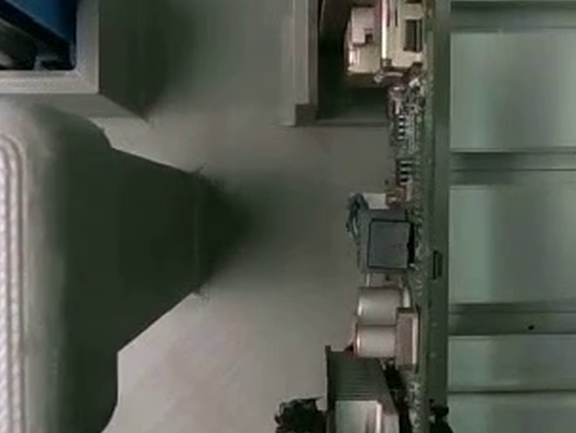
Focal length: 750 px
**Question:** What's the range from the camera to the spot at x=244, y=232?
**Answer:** It's roughly 7.6 in from the lens.

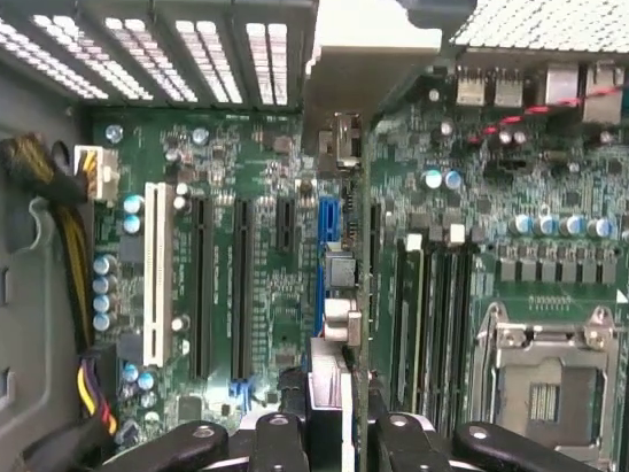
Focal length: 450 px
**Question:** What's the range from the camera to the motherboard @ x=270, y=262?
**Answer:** It's roughly 8.8 in from the lens.

